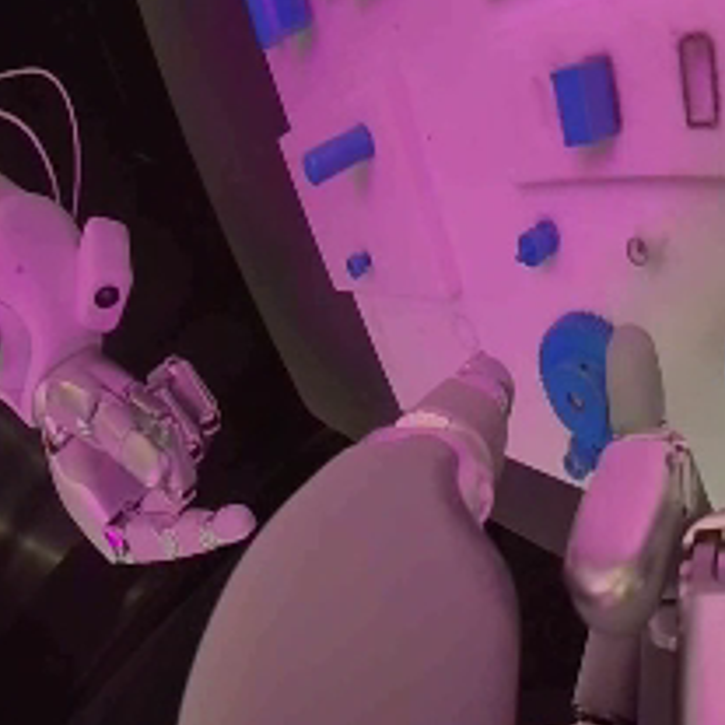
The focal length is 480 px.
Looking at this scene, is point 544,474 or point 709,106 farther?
point 544,474

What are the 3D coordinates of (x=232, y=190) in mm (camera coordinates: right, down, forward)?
(-141, -142, 508)

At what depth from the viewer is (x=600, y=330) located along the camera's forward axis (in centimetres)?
19.9

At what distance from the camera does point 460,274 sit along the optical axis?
273mm

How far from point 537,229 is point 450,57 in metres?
0.075

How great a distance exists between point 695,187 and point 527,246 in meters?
0.078

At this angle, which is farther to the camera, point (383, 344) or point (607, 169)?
point (383, 344)

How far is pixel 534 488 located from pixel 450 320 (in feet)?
0.392

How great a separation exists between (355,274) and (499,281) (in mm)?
109

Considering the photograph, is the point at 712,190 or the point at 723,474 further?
the point at 723,474

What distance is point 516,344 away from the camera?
265mm

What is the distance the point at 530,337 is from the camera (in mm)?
254

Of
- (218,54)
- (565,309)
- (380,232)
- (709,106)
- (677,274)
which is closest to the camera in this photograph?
(709,106)

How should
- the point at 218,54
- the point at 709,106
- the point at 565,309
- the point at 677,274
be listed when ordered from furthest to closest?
the point at 218,54
the point at 565,309
the point at 677,274
the point at 709,106

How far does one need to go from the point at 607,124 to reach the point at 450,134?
0.093m

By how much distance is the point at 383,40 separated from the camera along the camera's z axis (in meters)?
0.233

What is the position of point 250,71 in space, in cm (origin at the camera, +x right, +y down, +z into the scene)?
(-10.0, -18.2, 37.3)

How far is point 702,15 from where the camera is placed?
0.361ft

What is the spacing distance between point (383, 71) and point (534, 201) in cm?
10.1

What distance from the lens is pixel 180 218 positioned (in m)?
0.802

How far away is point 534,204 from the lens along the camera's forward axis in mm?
207

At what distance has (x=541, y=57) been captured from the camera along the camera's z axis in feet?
0.545

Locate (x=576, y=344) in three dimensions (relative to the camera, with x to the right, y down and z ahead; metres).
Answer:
(0.100, -0.009, 0.213)
